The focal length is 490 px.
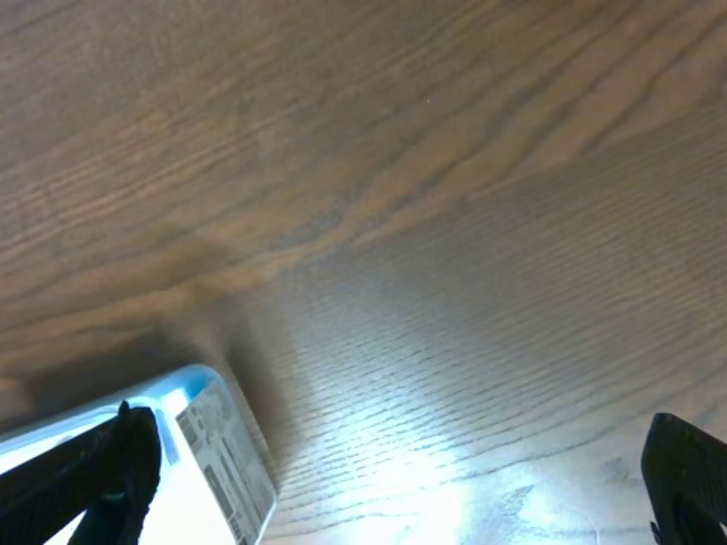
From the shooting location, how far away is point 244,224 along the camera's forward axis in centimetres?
30.7

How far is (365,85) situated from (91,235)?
0.198 metres

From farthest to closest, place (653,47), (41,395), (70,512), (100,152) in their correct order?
(41,395) → (100,152) → (653,47) → (70,512)

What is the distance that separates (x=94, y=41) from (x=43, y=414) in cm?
24.8

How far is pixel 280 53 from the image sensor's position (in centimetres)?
28.6

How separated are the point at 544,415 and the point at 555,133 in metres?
0.168

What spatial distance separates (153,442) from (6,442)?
0.285 metres

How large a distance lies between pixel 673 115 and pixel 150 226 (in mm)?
314

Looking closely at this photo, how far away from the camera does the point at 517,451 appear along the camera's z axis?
30.2 cm

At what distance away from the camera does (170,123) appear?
0.997 feet

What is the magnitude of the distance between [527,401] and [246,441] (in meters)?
0.180

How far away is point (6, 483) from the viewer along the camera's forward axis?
0.069 metres

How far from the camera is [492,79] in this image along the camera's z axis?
26.8 cm

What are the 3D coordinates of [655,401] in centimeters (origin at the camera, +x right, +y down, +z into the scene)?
(17.6, 7.8, 28.2)

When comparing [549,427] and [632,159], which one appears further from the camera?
[549,427]

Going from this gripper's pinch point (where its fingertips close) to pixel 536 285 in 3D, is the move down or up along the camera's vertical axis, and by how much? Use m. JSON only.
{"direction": "up", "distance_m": 0.027}

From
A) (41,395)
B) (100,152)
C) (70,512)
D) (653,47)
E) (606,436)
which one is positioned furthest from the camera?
(41,395)

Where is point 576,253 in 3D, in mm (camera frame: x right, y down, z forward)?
(124, -11, 276)

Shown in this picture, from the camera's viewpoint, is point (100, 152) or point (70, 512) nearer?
point (70, 512)

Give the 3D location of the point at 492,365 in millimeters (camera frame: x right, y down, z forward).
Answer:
(80, 57, 295)

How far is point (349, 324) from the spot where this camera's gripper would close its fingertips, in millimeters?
212

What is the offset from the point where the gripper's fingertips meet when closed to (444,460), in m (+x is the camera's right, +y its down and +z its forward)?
(0.045, 0.086, 0.216)

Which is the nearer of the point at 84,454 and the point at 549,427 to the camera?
the point at 84,454

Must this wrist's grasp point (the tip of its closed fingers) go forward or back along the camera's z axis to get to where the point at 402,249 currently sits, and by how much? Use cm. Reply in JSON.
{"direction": "forward", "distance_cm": 19.8}

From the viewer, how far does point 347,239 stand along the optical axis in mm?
297

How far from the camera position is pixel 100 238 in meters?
0.324

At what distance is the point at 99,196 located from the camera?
0.320 m
